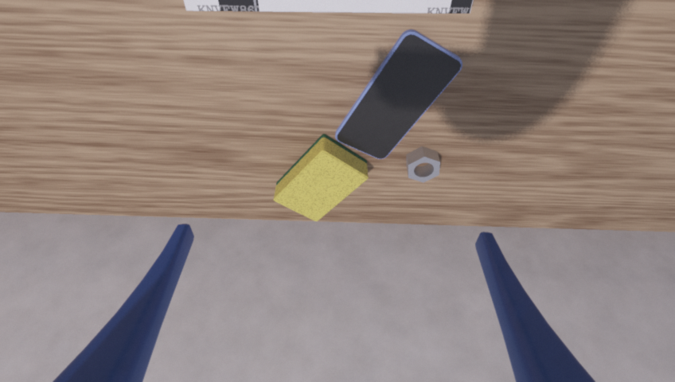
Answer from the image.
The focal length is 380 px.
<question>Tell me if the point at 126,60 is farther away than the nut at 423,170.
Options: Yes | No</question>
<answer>No</answer>
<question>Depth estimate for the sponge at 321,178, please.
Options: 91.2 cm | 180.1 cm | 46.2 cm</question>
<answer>46.2 cm</answer>
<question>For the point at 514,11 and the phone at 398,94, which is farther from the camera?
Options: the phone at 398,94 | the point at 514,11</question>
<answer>the phone at 398,94</answer>
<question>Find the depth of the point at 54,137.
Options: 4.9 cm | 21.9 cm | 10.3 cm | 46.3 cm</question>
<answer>46.3 cm</answer>
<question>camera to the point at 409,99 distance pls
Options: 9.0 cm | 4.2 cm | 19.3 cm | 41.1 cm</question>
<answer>41.1 cm</answer>
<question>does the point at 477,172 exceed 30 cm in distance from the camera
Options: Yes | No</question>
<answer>Yes</answer>
